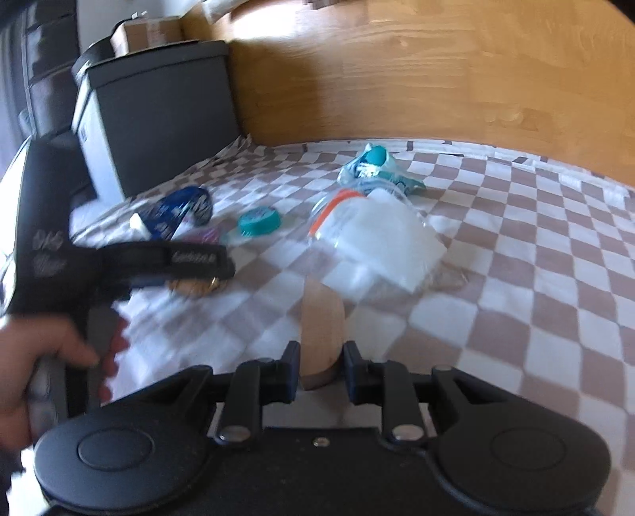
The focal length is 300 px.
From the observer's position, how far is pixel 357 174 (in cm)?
31.6

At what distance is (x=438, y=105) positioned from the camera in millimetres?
399

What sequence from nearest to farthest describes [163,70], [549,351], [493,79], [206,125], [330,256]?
[549,351], [330,256], [493,79], [163,70], [206,125]

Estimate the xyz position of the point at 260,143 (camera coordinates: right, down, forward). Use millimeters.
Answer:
(-168, -344, 710)

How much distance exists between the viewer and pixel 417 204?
32.1 cm

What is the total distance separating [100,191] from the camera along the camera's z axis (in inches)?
30.05

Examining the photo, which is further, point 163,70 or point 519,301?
point 163,70

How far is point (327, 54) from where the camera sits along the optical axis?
458 millimetres

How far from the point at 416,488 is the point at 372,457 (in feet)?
0.039

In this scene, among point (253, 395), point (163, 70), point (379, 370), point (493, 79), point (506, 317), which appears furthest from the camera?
point (163, 70)

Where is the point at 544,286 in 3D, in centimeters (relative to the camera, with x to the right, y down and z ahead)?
(17.0, 0.9, 18.1)

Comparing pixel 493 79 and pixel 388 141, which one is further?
pixel 388 141

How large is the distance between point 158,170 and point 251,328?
570mm

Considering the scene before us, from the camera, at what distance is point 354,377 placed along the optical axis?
0.097 meters

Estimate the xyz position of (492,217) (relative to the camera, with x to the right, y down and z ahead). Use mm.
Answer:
(180, -61, 275)

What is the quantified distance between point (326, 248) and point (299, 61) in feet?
1.591

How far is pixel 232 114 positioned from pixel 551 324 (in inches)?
31.27

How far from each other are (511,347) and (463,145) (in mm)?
380

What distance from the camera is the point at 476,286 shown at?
0.646ft

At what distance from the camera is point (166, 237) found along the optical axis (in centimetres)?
31.5

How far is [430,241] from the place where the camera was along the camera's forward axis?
0.217 meters

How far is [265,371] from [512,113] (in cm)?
47.2

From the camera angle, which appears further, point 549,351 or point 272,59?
point 272,59
